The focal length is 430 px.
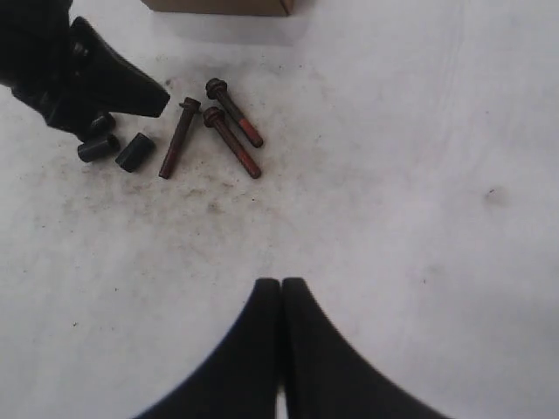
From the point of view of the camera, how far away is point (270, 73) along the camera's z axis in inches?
14.69

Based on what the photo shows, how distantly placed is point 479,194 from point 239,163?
18.5 cm

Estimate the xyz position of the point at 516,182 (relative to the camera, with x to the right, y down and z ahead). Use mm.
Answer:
(160, -5, 292)

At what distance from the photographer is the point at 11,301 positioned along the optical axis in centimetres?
39.6

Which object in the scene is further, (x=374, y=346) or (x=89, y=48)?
(x=374, y=346)

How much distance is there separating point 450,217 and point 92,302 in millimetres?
300

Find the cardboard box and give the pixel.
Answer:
(218, 6)

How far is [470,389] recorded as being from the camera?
271 mm

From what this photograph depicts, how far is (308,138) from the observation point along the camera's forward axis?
0.35 metres

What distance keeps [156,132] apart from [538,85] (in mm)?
310

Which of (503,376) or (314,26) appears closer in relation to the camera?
(503,376)

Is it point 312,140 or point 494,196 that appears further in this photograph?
point 312,140

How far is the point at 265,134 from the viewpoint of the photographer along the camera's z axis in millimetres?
360

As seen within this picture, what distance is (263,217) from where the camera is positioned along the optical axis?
342 mm

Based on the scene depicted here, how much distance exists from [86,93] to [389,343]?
25.9 cm

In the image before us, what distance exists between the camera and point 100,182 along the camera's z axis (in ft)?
1.31

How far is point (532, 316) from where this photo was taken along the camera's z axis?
27.0 cm

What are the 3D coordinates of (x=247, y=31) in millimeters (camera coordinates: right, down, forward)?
(-30, -144, 391)
